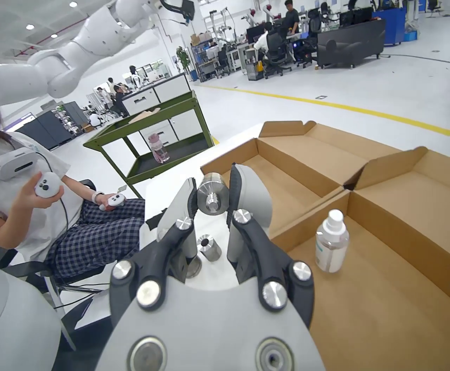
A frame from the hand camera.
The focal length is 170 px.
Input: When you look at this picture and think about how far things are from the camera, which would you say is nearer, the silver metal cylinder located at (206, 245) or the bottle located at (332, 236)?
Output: The bottle.
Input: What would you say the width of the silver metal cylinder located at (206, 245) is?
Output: Roughly 3.4 centimetres.
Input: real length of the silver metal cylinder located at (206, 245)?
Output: Roughly 6.1 centimetres.
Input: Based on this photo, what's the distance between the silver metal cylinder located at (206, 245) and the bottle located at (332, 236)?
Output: Roughly 22.6 centimetres.
